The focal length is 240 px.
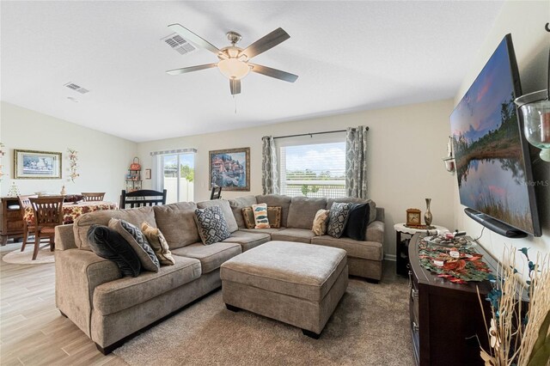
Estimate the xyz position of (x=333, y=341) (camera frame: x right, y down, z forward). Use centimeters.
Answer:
(45, 121, 185)

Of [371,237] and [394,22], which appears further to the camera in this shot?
[371,237]

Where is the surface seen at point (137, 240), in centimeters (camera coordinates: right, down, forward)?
(-113, 47, 200)

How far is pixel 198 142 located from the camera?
600 centimetres

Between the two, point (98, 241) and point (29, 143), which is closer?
point (98, 241)

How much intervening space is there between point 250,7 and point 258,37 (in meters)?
0.38

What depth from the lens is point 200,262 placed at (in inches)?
95.6

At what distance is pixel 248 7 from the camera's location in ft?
6.66

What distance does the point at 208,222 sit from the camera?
3029 millimetres

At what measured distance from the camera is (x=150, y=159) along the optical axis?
688 centimetres

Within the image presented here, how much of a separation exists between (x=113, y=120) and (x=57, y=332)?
4779mm

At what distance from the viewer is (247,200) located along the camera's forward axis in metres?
4.35

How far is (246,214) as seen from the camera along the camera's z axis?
4.00 m

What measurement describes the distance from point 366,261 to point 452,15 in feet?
8.28

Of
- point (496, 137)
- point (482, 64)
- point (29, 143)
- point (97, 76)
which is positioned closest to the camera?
point (496, 137)

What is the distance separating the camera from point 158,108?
15.1 feet

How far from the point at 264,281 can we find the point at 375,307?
1.18 m

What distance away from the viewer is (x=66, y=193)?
575 centimetres

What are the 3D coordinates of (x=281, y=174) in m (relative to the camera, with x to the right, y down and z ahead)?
(0.13, -0.16, 4.87)

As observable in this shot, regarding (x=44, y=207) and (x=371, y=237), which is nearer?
(x=371, y=237)

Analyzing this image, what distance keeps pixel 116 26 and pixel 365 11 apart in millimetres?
2420

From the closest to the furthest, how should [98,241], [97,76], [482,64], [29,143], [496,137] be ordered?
[496,137]
[98,241]
[482,64]
[97,76]
[29,143]

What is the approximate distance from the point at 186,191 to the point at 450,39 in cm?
592
